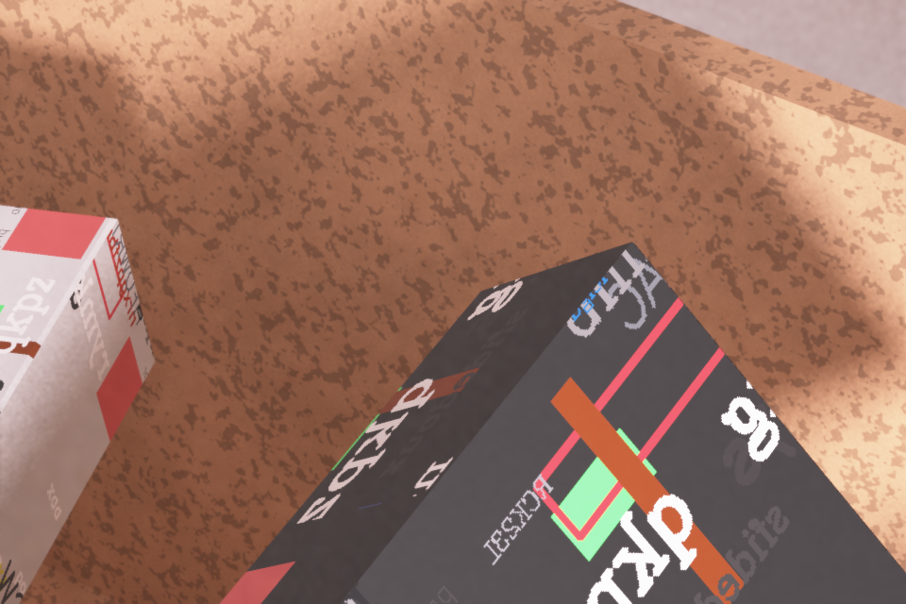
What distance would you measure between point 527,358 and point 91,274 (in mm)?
156

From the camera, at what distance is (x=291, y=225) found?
2.161 feet

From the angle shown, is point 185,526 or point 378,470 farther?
point 185,526

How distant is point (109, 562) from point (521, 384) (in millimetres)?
356

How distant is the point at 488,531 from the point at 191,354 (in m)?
0.296

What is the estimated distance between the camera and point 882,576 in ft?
1.475

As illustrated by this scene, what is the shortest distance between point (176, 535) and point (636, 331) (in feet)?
1.062

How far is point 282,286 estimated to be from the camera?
2.199 feet

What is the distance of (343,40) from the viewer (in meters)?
0.622

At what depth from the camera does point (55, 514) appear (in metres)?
0.558

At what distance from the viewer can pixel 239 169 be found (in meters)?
0.659

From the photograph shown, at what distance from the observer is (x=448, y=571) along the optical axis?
407 millimetres

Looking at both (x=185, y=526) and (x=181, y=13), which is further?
(x=185, y=526)

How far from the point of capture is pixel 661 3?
3.311 ft

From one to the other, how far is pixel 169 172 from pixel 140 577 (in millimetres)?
128

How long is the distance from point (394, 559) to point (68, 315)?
166mm

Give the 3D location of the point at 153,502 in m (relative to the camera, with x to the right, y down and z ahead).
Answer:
(-0.073, 0.049, 0.736)

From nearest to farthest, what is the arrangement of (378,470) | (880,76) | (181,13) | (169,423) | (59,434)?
(378,470) < (59,434) < (181,13) < (169,423) < (880,76)

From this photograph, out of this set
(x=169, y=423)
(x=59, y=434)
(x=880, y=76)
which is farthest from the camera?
(x=880, y=76)

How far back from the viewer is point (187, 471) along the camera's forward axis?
0.722 m

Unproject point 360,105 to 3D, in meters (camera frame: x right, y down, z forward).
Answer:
(-0.019, -0.041, 0.628)

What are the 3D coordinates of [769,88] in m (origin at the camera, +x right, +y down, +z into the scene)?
(0.059, -0.040, 0.568)

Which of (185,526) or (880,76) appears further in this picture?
(880,76)
